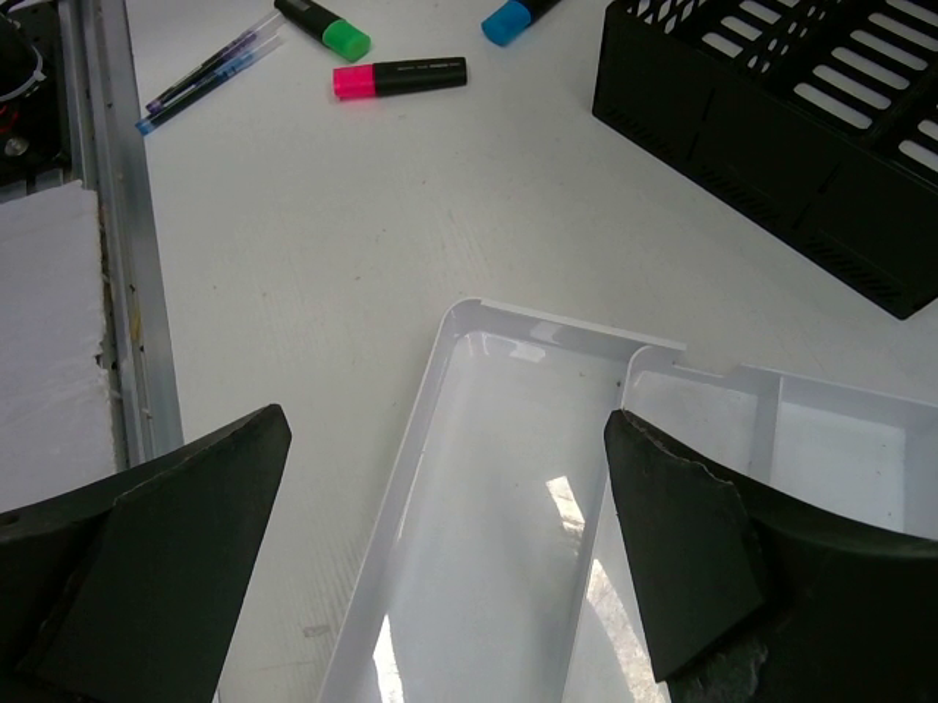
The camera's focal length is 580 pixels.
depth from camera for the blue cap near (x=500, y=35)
about 45.4cm

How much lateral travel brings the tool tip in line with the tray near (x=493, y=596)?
1.9cm right

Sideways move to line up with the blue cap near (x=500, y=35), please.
2.8cm right

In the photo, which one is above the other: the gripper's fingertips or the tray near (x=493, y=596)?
the gripper's fingertips

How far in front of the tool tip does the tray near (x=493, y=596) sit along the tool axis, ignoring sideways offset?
about 1.4cm

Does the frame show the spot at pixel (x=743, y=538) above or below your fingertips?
below

